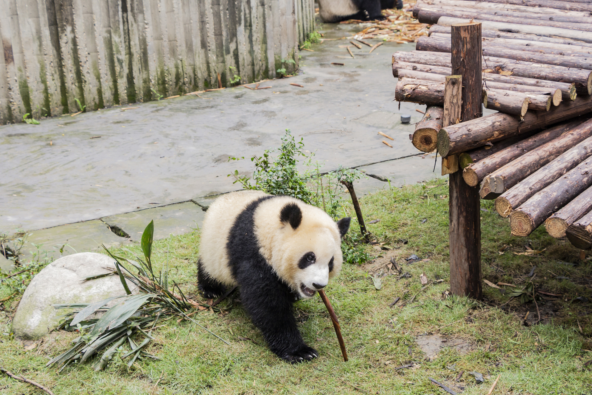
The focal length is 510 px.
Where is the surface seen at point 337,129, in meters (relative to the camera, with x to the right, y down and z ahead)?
(0.58, -0.95, 7.19)

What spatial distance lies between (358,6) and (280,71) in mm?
5144

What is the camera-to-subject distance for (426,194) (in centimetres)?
542

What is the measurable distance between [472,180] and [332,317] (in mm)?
1203

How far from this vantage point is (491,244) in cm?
449

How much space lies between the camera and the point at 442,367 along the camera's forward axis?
3133 mm

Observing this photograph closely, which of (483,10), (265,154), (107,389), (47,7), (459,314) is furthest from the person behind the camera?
(47,7)

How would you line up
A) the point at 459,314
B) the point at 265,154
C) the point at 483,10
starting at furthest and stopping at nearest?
the point at 483,10 → the point at 265,154 → the point at 459,314

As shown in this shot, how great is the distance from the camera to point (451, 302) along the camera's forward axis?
3717 millimetres

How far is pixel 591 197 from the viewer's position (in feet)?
9.62

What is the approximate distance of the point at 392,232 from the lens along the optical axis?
4789mm

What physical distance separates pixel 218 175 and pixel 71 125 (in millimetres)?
2795

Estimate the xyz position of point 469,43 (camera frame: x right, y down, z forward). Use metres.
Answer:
(1.12, -0.99, 3.32)

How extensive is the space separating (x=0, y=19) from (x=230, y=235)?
18.0 feet

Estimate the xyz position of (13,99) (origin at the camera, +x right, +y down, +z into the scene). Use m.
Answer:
(-3.93, -1.37, 7.18)

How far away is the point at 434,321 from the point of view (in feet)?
11.6

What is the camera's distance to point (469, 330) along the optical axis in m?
3.44

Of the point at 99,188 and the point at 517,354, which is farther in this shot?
the point at 99,188

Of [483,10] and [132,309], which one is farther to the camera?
[483,10]

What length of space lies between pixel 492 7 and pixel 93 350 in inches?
186

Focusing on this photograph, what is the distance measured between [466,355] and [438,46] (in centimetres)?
261

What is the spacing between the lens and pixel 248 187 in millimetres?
4707

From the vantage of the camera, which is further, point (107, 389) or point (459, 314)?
point (459, 314)
